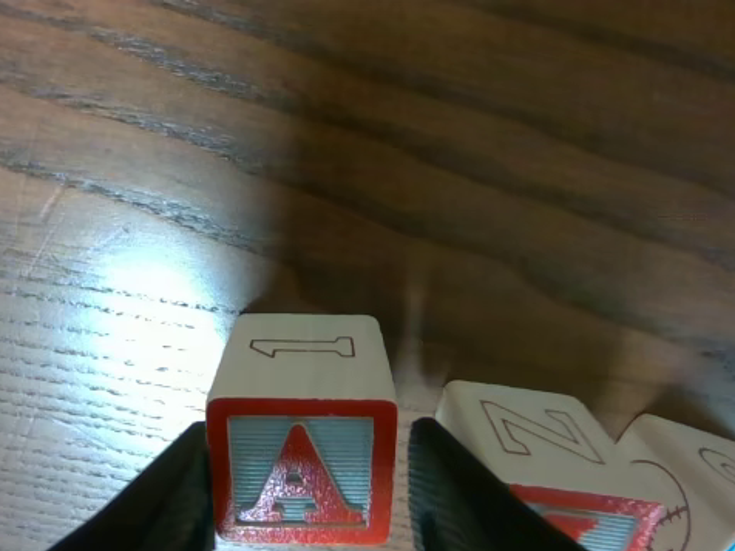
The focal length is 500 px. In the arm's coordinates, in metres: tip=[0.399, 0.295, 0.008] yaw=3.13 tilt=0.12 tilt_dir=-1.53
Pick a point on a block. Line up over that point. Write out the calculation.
Block: at (303, 406)
Spot straight below the gripper: (306, 459)
Offset right in the picture ≈ -0.001 m
Offset up in the picture ≈ 0.020 m
Picture right, in the arm's axes = (cos(yaw), sin(yaw)) = (cos(3.13), sin(3.13)) = (-1.000, 0.012)
Picture up, in the arm's axes = (-sin(yaw), cos(yaw)) = (-0.012, -1.000)
Move = offset right × picture right + offset up × picture up = -0.001 × (-1.000, 0.012) + 0.020 × (-0.012, -1.000) = (0.001, -0.020) m
Goal = tip + move = (0.399, 0.295) + (0.001, -0.020) = (0.400, 0.275) m
Distance to move = √(0.001² + (-0.020)²) = 0.02002 m
Lined up before the move (within 0.02 m)? 0.02002 ≥ 0.02, so no
